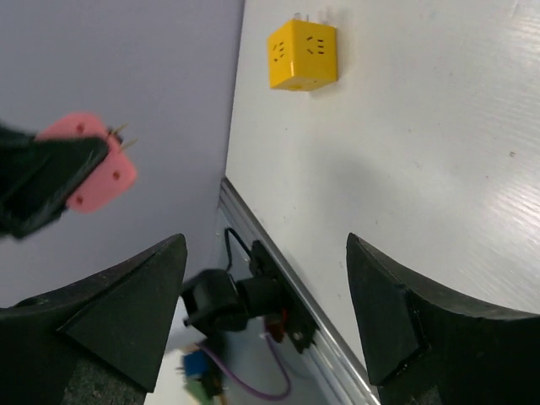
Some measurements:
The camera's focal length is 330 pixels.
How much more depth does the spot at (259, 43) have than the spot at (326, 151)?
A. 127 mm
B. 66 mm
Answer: A. 127 mm
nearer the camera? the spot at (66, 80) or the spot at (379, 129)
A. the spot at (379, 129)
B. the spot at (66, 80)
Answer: A. the spot at (379, 129)
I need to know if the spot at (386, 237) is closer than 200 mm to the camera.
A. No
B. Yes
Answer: A. No
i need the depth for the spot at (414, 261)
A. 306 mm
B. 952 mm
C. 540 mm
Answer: A. 306 mm
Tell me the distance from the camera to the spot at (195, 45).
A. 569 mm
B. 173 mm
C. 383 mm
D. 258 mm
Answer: A. 569 mm
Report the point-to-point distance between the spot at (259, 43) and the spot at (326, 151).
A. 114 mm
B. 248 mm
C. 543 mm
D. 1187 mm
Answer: B. 248 mm
